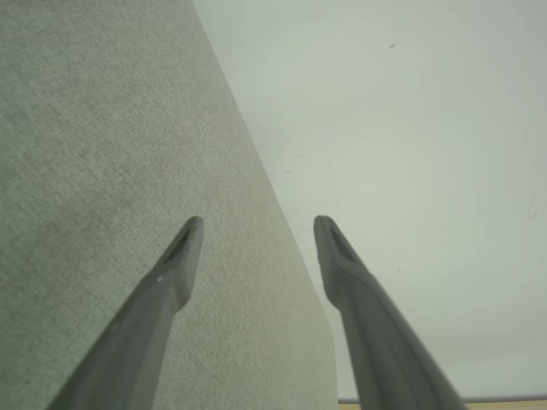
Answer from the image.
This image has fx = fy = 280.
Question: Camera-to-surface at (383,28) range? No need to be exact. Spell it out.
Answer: Forty-eight centimetres

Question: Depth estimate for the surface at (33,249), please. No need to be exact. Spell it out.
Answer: Eleven centimetres

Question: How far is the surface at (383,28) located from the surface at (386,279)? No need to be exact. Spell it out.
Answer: Sixty-two centimetres

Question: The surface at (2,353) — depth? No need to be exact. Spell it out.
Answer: Nine centimetres

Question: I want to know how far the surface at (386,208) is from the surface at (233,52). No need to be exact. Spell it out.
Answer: Forty-eight centimetres

